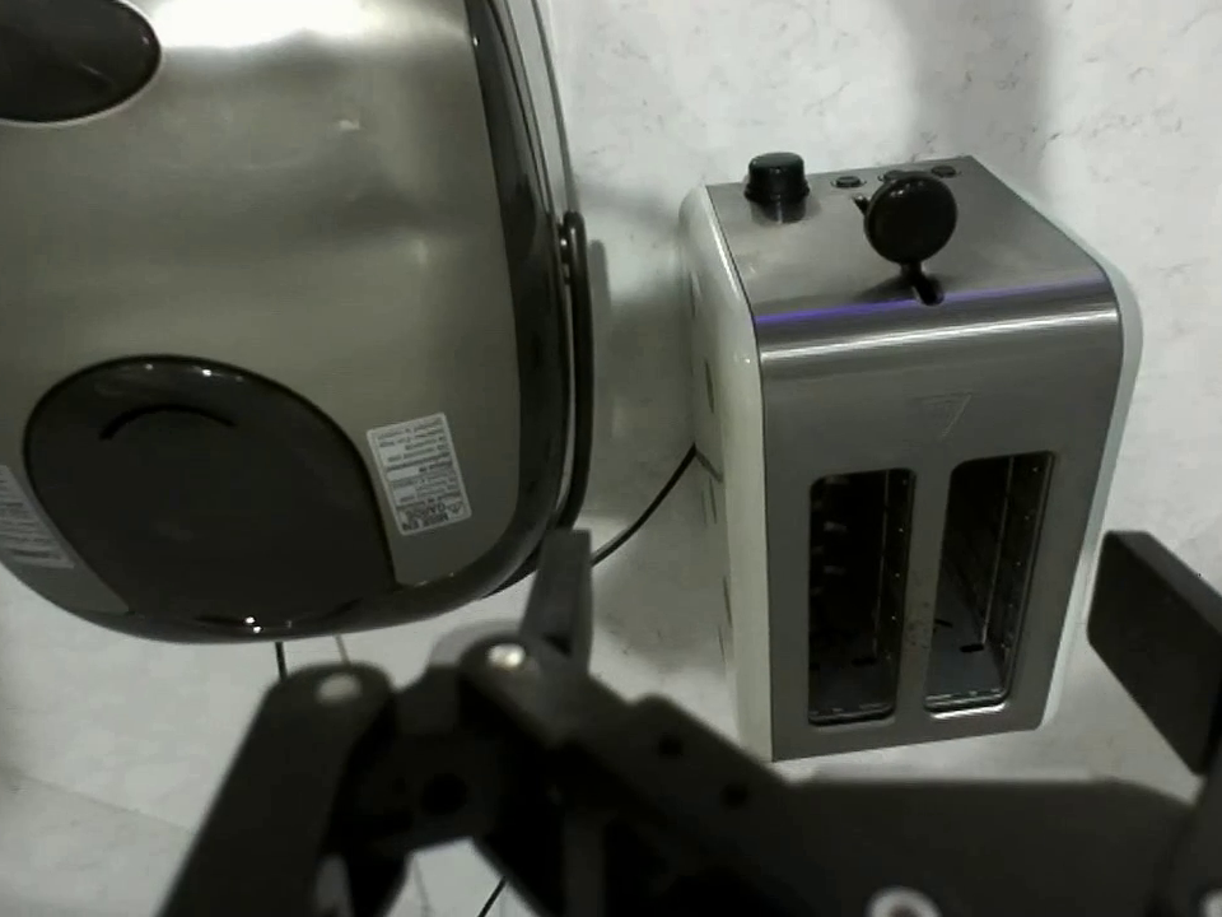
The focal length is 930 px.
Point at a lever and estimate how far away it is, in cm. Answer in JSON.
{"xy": [909, 220], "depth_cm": 32.7}
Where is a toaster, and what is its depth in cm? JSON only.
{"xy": [924, 396], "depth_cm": 33.1}
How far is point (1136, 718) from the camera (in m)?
0.629
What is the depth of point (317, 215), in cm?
25.9
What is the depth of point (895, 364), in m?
0.324
